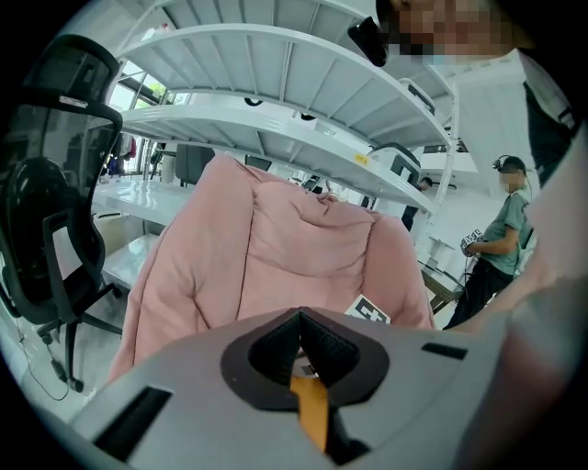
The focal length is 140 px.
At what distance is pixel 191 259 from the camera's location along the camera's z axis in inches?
7.02

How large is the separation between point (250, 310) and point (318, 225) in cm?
26.0

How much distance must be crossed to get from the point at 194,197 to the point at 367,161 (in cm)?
53.1

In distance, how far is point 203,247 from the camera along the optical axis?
0.200m

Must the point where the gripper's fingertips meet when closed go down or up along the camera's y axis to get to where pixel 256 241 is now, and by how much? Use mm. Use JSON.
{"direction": "up", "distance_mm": 40}

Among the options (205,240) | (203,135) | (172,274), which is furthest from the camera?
(203,135)

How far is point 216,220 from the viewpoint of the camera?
0.765 ft

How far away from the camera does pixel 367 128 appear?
2.580ft

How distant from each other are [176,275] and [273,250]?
0.203 metres

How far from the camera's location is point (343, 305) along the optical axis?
0.364m

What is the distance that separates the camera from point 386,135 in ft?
2.508

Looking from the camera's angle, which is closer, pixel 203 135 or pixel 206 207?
pixel 206 207

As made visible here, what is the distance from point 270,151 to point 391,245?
81.5cm

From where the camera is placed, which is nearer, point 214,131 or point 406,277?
point 406,277

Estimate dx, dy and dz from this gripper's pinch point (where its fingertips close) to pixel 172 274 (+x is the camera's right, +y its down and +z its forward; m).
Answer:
(-0.180, 0.001, 0.041)

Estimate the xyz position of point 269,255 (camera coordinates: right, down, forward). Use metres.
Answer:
(-0.062, 0.046, 0.322)

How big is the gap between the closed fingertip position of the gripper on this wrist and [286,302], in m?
0.240

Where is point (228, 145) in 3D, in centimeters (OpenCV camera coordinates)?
(-46.6, -62.6, 79.9)

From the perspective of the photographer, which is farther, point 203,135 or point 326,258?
point 203,135

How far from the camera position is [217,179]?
25.6 cm

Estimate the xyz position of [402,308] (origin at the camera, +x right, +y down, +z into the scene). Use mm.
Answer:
(299, 204, 305)

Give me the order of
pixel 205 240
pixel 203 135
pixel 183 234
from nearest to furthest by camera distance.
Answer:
pixel 183 234, pixel 205 240, pixel 203 135

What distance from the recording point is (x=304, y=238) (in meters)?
0.338

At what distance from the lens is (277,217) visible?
322mm

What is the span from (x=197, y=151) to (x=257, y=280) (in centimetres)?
115.3

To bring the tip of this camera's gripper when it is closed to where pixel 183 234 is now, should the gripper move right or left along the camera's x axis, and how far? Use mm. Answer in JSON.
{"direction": "left", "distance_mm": 184}

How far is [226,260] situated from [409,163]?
953 millimetres
